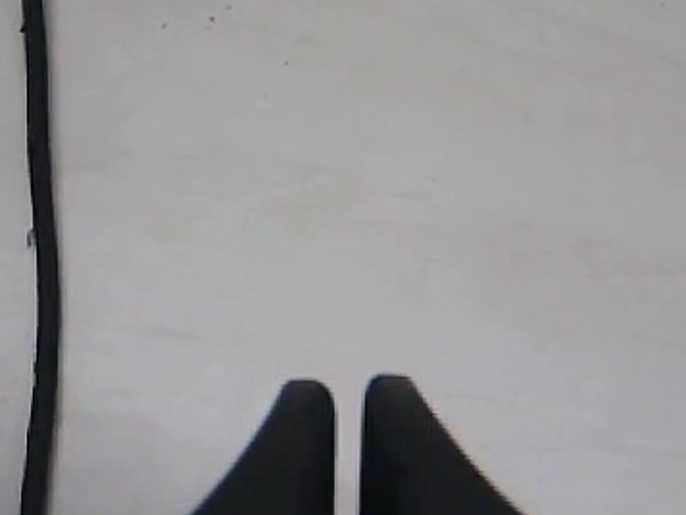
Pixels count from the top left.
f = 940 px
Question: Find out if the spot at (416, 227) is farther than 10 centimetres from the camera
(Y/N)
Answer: Y.

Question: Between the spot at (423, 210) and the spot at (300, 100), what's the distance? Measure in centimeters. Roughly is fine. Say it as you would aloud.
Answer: Five centimetres.

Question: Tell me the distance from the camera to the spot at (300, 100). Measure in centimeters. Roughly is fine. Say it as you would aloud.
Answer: Thirty-one centimetres.

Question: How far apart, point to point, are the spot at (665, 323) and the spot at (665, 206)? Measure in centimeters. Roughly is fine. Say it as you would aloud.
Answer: Four centimetres.

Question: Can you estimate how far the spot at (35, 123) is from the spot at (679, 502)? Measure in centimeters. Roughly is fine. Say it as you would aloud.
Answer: Twenty-three centimetres.

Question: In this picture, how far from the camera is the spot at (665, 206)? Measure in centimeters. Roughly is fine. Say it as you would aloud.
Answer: Thirty centimetres.

